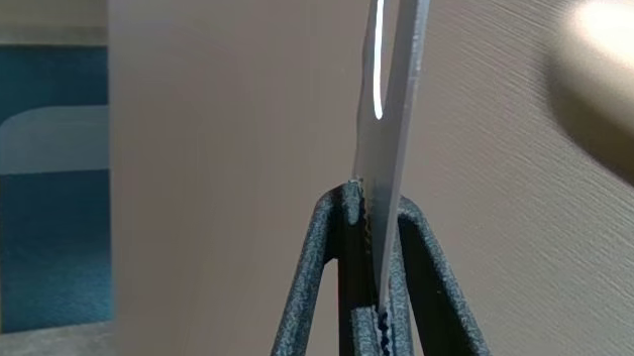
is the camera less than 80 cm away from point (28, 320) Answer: Nope.
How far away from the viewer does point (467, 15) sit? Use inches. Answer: 9 in.
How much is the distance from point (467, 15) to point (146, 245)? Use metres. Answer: 0.58 m.
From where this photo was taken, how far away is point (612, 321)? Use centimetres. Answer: 17 cm.
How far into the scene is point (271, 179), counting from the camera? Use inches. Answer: 15 in.
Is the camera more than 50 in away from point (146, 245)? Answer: Nope.
